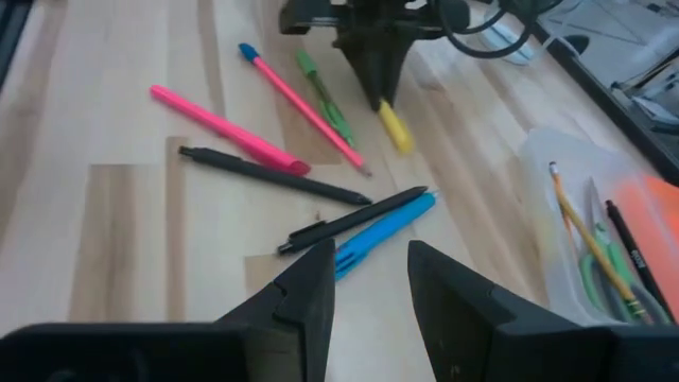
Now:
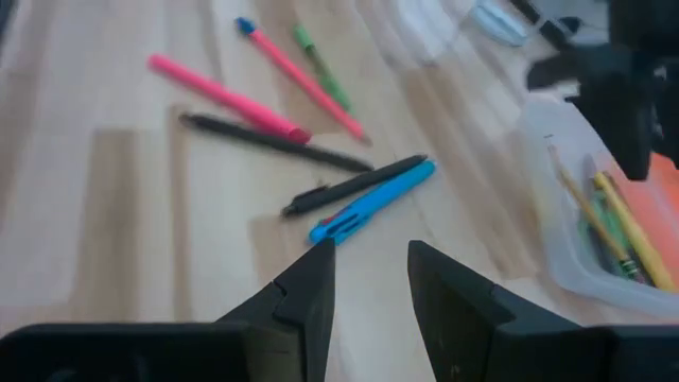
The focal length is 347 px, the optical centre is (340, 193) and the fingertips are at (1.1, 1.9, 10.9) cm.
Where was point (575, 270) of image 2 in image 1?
[575, 310]
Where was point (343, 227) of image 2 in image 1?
[340, 265]
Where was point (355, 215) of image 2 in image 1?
[353, 253]
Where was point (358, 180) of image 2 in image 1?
[356, 215]
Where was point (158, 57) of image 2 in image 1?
[158, 89]
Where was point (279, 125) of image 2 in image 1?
[278, 158]
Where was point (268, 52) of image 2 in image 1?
[270, 79]
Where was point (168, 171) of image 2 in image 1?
[164, 208]
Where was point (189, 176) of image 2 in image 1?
[185, 213]
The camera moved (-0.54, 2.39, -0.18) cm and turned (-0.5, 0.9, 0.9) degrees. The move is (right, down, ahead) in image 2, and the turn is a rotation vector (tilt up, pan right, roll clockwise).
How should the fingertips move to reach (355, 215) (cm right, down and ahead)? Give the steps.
Match in image 1: (353, 253)
Lens distortion: small
Corrected for the turn = (353, 253) rotated by (0.5, -0.9, -0.9) degrees = (348, 250)
Disparity in y = 250 - 215 = 35 px
Pixels from centre = 250 - 193 = 57 px
Depth = (focal length * move down - pixels from centre * move ahead) / disparity = (347 * 2.39 - 57 * (-0.18)) / 35 = (829.33 - (-10.26)) / 35 = 839.59 / 35 = 24.0 cm
Right of the camera = (x - centre x) * depth / focal length = (355 - 340) * 24.0 / 347 = 1.0 cm
Down from the camera = (y - centre y) * depth / focal length = (215 - 193) * 24.0 / 347 = 1.5 cm
Offset = (right, down, depth) - fingertips = (1.0, 1.5, 24.0) - (1.1, 1.9, 10.9) = (-0.1, -0.4, 13.1) cm
Between the fingers? no
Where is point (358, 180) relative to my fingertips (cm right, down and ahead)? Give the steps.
Match in image 1: (356, 215)
Lens distortion: small
Corrected for the turn = (356, 215) rotated by (0.5, -0.9, -0.9) degrees = (351, 212)
Disparity in y = 212 - 180 = 32 px
Pixels from centre = 212 - 193 = 19 px
Depth = (focal length * move down - pixels from centre * move ahead) / disparity = (347 * 2.39 - 19 * (-0.18)) / 32 = (829.33 - (-3.42)) / 32 = 832.75 / 32 = 26.0 cm
Right of the camera = (x - centre x) * depth / focal length = (358 - 340) * 26.0 / 347 = 1.3 cm
Down from the camera = (y - centre y) * depth / focal length = (180 - 193) * 26.0 / 347 = -1.0 cm
Offset = (right, down, depth) - fingertips = (1.3, -1.0, 26.0) - (1.1, 1.9, 10.9) = (0.2, -2.9, 15.1) cm
Between the fingers? no
